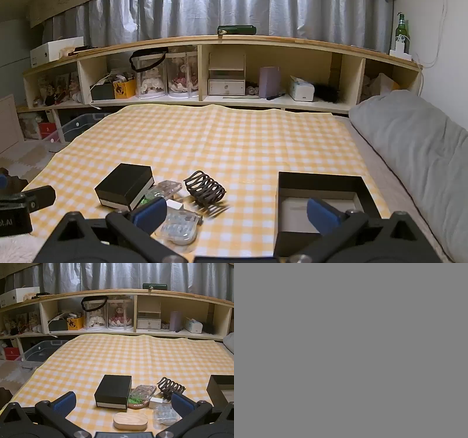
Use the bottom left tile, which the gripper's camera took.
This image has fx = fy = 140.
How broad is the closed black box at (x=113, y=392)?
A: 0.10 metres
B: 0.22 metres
A: 0.10 metres
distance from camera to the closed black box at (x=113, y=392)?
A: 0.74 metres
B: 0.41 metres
B: 0.41 metres
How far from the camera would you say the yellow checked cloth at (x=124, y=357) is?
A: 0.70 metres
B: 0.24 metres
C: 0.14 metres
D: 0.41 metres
A: 0.70 metres
